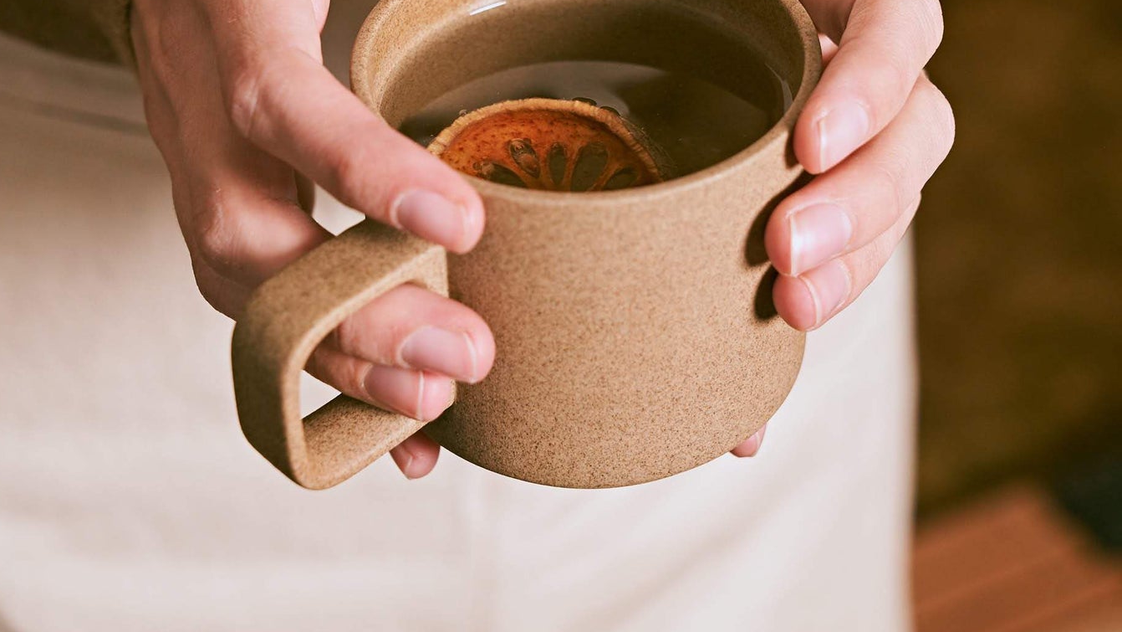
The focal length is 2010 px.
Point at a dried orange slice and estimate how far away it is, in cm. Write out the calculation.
Position in the image: (550, 148)
Edges: (437, 138), (663, 161)
Apparent span = √((663 − 437)² + (161 − 138)²) = 227 px
True span ≈ 4.3 cm
Distance = focal length × true span / apparent span = 2010 × 4.3 / 227 = 38.1 cm
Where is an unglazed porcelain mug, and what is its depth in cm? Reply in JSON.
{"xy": [559, 264], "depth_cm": 34.0}
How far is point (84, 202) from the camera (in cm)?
50.8
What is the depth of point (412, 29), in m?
0.39
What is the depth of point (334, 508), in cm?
54.3
